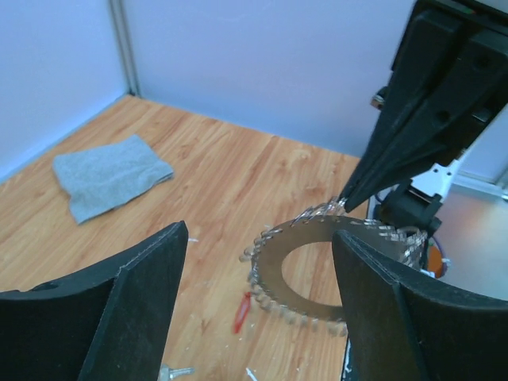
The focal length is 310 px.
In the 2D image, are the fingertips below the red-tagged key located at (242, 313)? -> no
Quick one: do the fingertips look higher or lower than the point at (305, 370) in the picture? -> higher
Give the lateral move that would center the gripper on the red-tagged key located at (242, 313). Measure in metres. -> left: 0.026m
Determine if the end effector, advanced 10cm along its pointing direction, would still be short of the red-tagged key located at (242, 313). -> no
